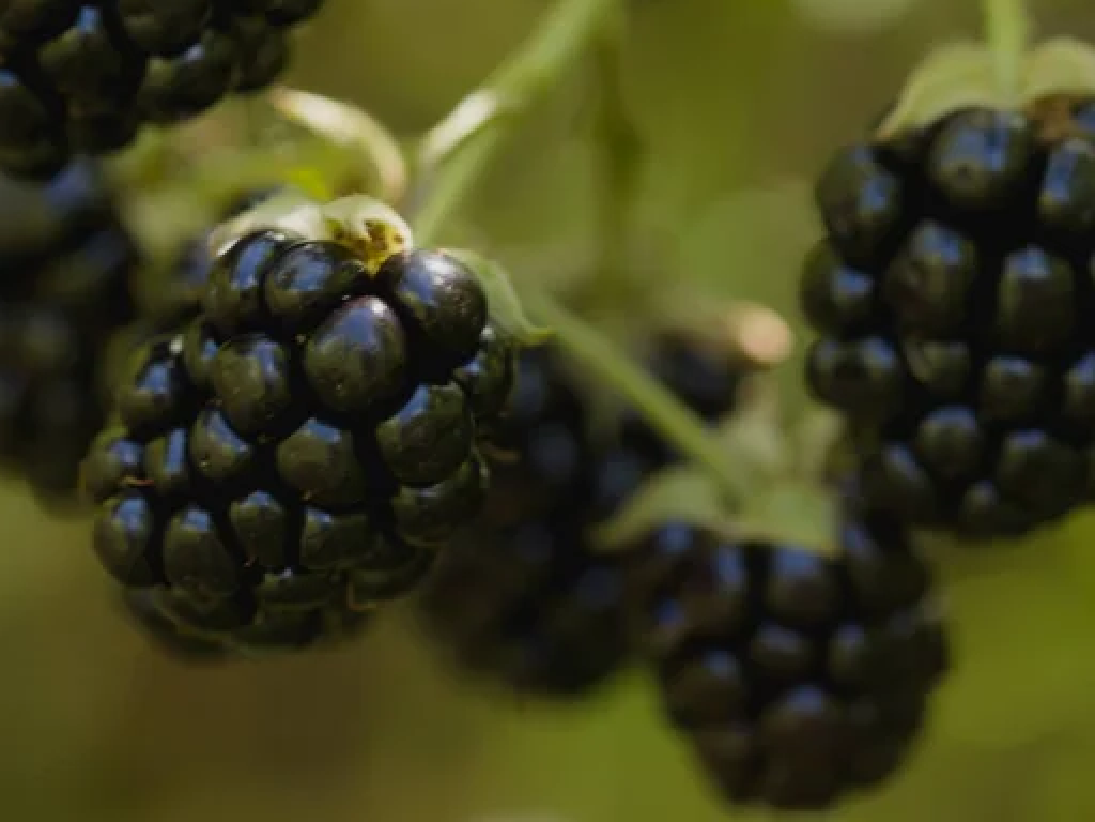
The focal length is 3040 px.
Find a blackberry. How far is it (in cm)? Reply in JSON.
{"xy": [300, 431], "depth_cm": 14.7}
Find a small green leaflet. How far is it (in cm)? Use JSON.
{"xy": [503, 298], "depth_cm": 15.6}
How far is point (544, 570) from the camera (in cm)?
19.1
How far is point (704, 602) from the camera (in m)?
0.178
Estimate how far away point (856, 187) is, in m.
0.160
